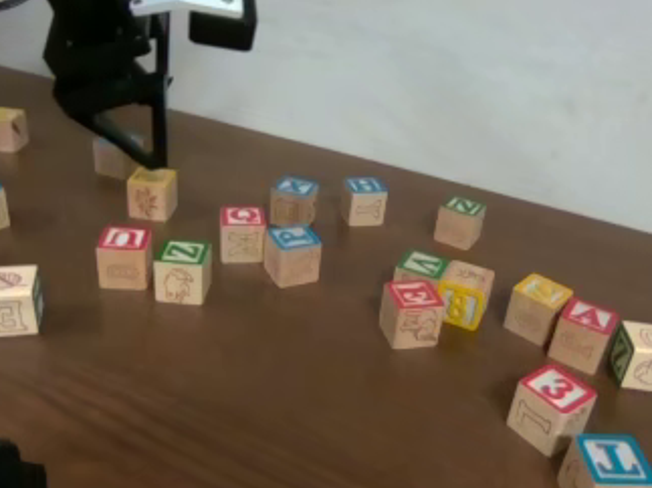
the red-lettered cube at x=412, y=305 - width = 3.9 centimeters
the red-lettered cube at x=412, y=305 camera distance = 39.1 centimeters
